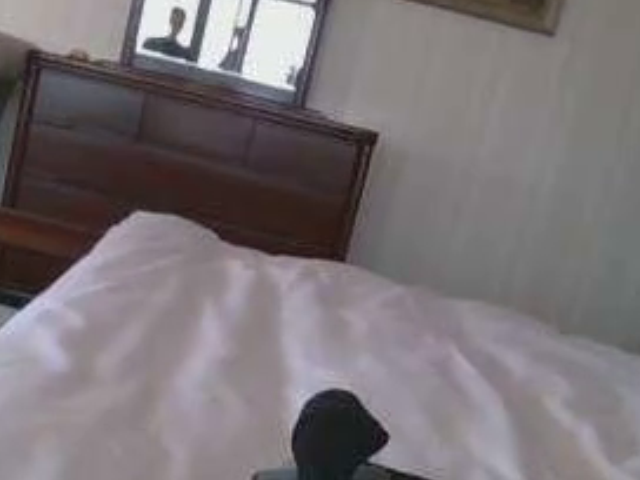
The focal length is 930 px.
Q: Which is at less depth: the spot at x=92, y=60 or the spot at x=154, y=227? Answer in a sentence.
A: Comparing the spot at x=92, y=60 with the spot at x=154, y=227, the nearer to the camera is the spot at x=154, y=227.
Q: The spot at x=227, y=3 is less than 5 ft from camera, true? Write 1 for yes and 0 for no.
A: 0
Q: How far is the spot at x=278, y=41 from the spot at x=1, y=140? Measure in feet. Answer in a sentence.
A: A straight line from the spot at x=278, y=41 to the spot at x=1, y=140 would be 3.5 ft long.
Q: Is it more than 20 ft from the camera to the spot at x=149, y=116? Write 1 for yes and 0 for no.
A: 0
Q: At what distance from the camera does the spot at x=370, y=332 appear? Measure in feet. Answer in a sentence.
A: Looking through the camera, the spot at x=370, y=332 is about 3.7 ft away.
